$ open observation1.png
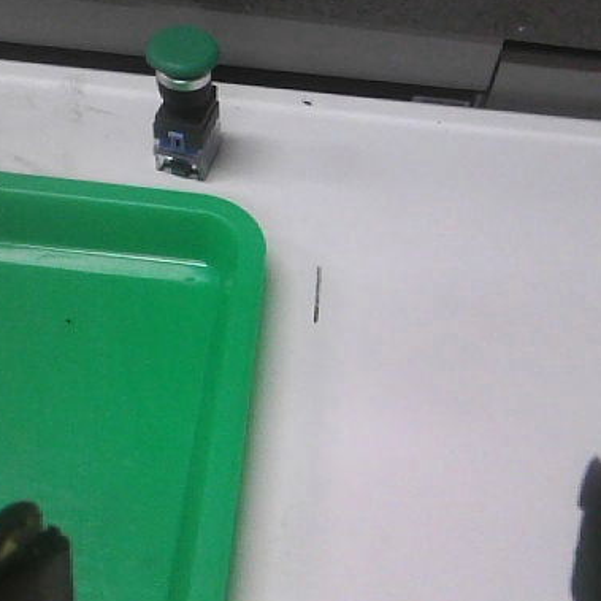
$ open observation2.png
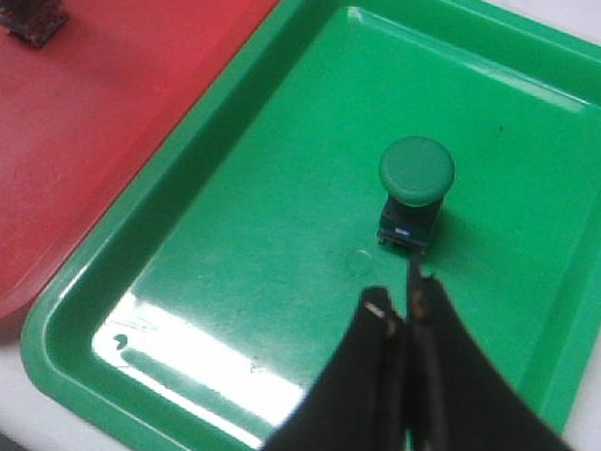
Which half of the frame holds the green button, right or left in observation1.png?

Left.

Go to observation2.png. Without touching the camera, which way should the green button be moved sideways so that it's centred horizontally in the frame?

Left.

